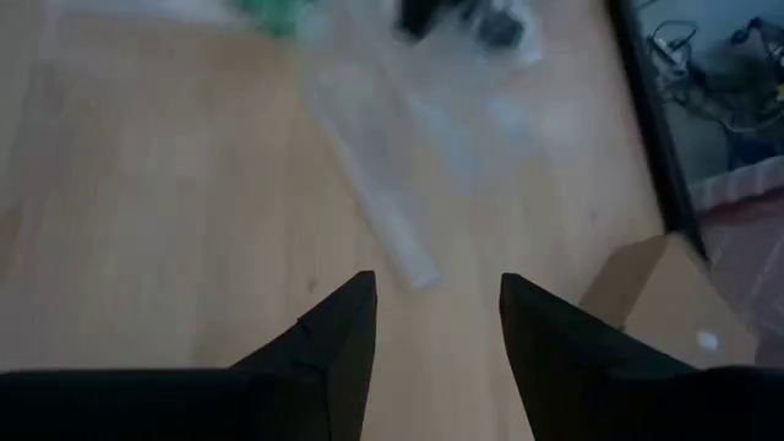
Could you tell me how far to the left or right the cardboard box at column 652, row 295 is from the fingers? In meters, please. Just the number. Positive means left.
-0.161
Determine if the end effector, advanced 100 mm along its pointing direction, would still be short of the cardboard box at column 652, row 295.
Yes.
